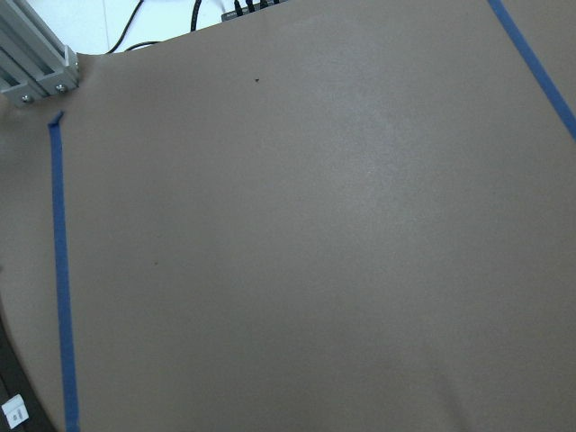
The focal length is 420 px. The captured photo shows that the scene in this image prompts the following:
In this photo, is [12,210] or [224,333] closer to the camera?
[224,333]

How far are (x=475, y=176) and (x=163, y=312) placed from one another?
9.69 inches

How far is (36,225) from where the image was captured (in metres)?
0.340

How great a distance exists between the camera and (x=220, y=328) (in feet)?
0.946

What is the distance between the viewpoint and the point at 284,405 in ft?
0.866

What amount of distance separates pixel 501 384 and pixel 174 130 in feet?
1.003

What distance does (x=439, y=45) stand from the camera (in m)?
0.350

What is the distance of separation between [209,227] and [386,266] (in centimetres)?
13.5

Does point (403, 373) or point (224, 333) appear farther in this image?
point (224, 333)

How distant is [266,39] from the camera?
14.95 inches

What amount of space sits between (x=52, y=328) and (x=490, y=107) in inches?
14.58

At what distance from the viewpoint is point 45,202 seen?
0.348 meters

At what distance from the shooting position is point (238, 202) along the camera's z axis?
0.323 meters

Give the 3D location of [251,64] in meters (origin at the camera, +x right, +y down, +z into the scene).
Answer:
(-0.034, -0.134, 0.371)

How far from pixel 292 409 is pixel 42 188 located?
0.272m

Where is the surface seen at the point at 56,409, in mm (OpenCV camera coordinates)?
(-159, 133, 282)

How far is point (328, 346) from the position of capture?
0.898ft

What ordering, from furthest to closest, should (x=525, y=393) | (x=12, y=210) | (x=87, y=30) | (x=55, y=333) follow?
(x=87, y=30), (x=12, y=210), (x=55, y=333), (x=525, y=393)

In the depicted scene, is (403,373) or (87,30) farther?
(87,30)

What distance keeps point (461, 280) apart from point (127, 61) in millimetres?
348

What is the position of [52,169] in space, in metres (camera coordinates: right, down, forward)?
(-0.204, -0.039, 0.359)

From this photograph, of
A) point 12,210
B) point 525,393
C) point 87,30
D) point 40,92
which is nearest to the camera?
point 525,393

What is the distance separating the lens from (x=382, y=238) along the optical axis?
0.971 ft
